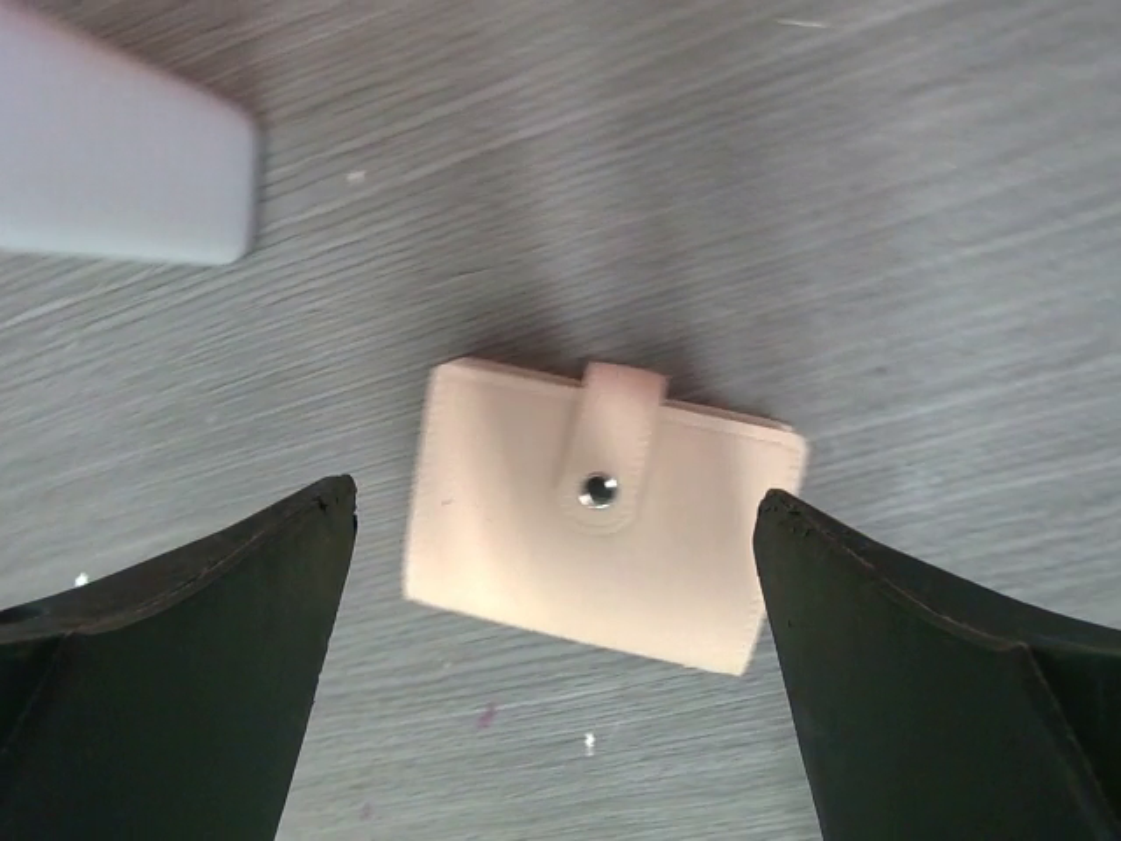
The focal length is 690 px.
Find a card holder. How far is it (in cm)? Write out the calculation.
Pixel: (585, 508)
Opposite edges: (570, 638), (629, 368)
Size in pixels = √((629 − 570)² + (638 − 368)²) = 276 px
Real size ≈ 8.1 cm
Depth = focal length × real size ÷ size in pixels = 690 × 8.1 ÷ 276 = 20.2 cm
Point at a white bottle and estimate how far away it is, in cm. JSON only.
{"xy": [126, 165], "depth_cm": 14.9}
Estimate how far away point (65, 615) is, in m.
0.076
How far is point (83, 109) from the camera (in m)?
0.137
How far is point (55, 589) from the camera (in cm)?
24.1
